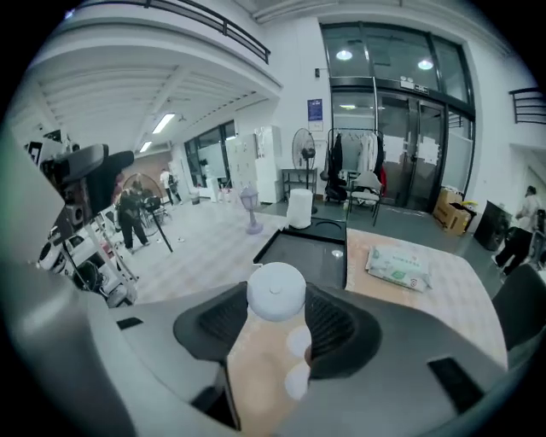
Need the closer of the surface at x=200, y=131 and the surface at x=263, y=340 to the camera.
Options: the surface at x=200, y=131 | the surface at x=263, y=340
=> the surface at x=263, y=340
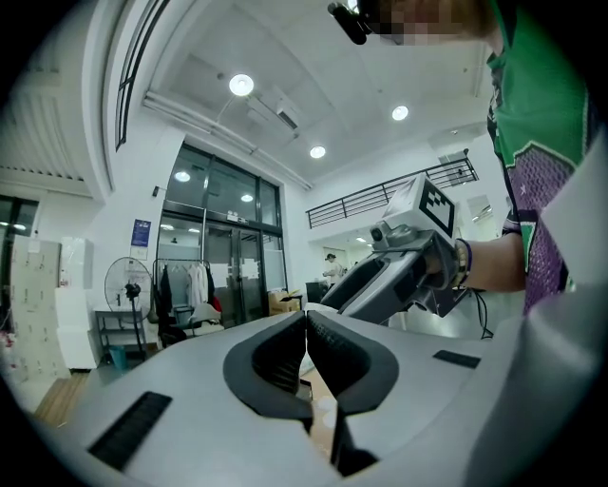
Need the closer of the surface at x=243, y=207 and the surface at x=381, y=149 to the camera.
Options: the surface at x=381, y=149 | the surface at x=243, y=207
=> the surface at x=243, y=207
